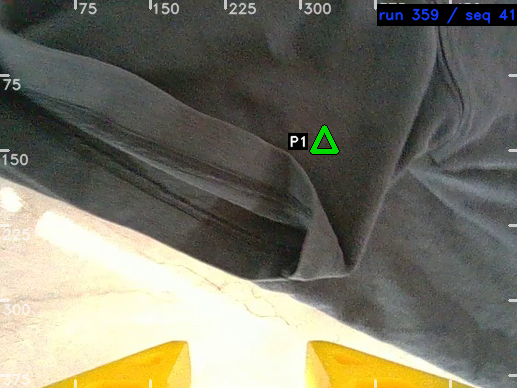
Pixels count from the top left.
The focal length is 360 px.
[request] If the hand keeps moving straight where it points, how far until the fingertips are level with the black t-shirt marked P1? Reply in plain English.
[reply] Projected onto the approach axis, the distance from the fingertips to the black t-shirt marked P1 comes to 4.1 inches.
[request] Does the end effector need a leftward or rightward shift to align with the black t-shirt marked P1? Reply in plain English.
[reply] Aligning the TCP with the black t-shirt marked P1 requires a shift to the right.
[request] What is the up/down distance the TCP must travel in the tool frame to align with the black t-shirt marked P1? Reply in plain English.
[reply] In the wrist camera image, the vertical offset of the black t-shirt marked P1 from the gripper's pointing line is 1.3 inches up.
